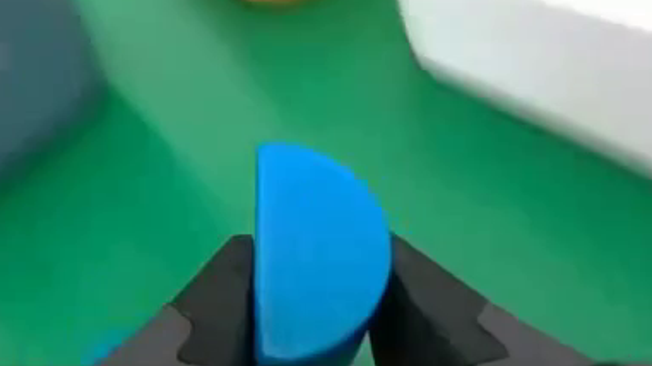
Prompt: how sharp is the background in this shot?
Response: quite blurry and soft

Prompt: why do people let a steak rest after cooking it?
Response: resting helps the meat hold on to its juices so less runs out when you cut it.

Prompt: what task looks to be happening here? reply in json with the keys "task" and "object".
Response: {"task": "gripping or moving a block", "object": "blue half-round block"}

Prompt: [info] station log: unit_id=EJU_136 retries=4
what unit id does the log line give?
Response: the unit id is EJU_136.

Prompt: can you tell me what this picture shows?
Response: a dark two-fingered gripper has a blue half-round block between its fingers above a green surface, with a white object at the upper right and a dark greyish one at the upper left.

Prompt: Which is the more distant of point (62, 255) and the half-round blue block at (317, 259)? Use a full sentence.
Response: Out of point (62, 255) and the half-round blue block at (317, 259), the one further from the camera is point (62, 255).

